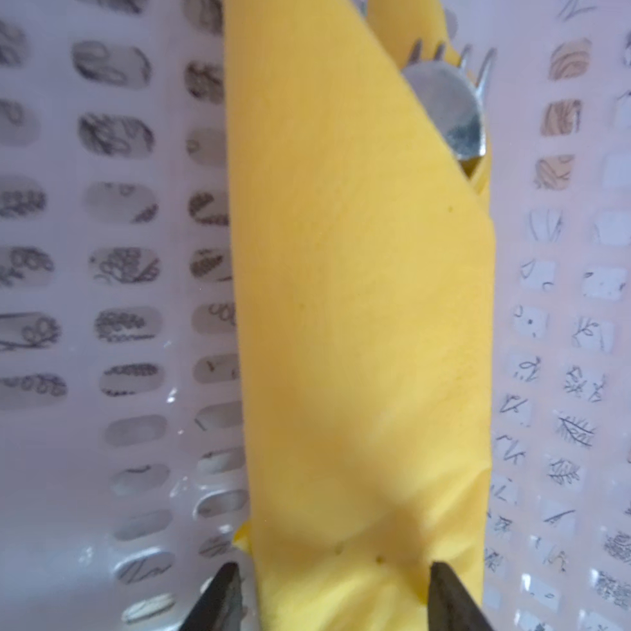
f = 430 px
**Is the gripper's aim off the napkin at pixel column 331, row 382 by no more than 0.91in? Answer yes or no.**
No

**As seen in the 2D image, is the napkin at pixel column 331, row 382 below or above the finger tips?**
Above

